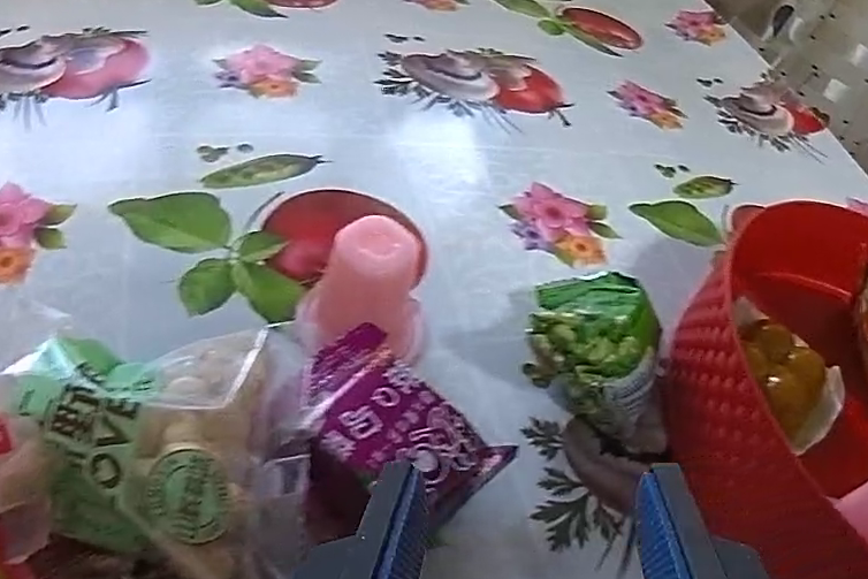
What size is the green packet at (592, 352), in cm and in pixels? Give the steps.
Real span ≈ 5.1 cm
Opposite edges: (585, 419), (601, 275)
Span in pixels = √((601 − 585)² + (419 − 275)²) = 145 px
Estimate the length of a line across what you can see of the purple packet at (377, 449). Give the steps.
Real span ≈ 4.4 cm
Opposite edges: (327, 507), (431, 388)
Span in pixels = √((431 − 327)² + (507 − 388)²) = 158 px
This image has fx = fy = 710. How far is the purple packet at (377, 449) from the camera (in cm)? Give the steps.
Depth = focal length × real span ÷ span in pixels = 710 × 4.4 ÷ 158 = 19.8 cm
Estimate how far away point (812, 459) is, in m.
0.268
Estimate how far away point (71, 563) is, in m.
0.153
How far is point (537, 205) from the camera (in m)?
0.335
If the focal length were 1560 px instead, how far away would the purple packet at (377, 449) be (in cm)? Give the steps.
Depth = focal length × real span ÷ span in pixels = 1560 × 4.4 ÷ 158 = 43.4 cm
